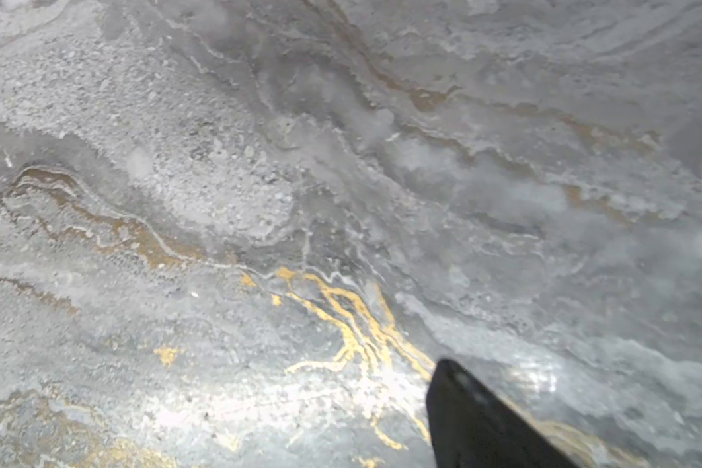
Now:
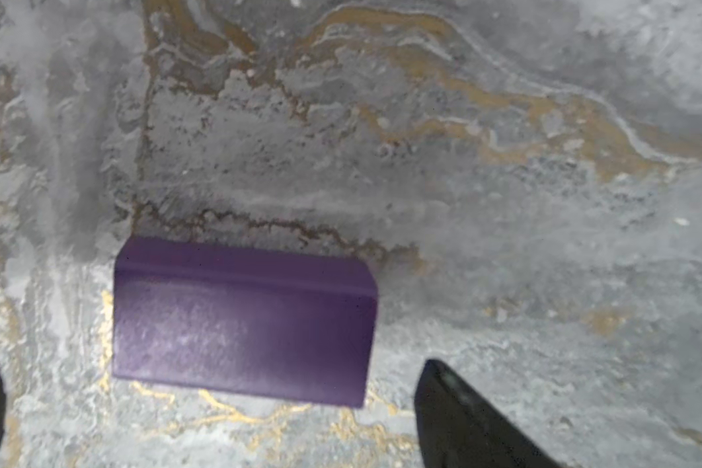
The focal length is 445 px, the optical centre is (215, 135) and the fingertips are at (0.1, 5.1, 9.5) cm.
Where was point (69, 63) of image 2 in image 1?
out of view
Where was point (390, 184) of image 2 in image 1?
[55, 261]
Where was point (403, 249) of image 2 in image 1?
[64, 300]
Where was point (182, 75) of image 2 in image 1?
out of view
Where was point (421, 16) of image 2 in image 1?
[61, 174]
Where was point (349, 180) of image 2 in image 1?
[37, 258]
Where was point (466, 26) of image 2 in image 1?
[80, 180]
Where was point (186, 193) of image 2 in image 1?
out of view
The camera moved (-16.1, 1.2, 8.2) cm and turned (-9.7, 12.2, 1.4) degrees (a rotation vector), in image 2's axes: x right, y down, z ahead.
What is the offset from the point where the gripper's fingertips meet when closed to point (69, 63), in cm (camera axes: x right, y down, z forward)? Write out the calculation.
Same point in image 1: out of view, so can't triangulate
Depth by eye ≈ 11.3 cm
Right of the camera = (x - centre x) × depth / focal length = (69 - 215) × 11.3 / 445 = -3.7 cm
Down from the camera = (y - centre y) × depth / focal length = (63 - 135) × 11.3 / 445 = -1.8 cm
From the fingertips = (right, down, depth) - fingertips = (-3.7, -1.8, 11.3) - (0.1, 5.1, 9.5) = (-3.8, -6.9, 1.8) cm
Between the fingers? no
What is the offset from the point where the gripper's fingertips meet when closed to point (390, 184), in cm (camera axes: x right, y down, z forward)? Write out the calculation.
Same point in image 1: (55, 261)
Lens distortion: small
With the camera's turn undone = (55, 261) rotated by (9.7, -12.2, -1.4) degrees = (-52, 197)
Parallax in x = -52 - 390 = -442 px
Pixels from centre = -52 - 215 = -267 px
Depth = (focal length × move right - pixels from centre × move ahead) / parallax = (445 × (-16.1) - (-267) × 8.2) / (-442) = (-7164.5 - (-2189.4)) / (-442) = -4975.1 / (-442) = 11.3 cm
Right of the camera = (x - centre x) × depth / focal length = (390 - 215) × 11.3 / 445 = 4.4 cm
Down from the camera = (y - centre y) × depth / focal length = (184 - 135) × 11.3 / 445 = 1.2 cm
From the fingertips = (right, down, depth) - fingertips = (4.4, 1.2, 11.3) - (0.1, 5.1, 9.5) = (4.3, -3.9, 1.8) cm
Between the fingers? no
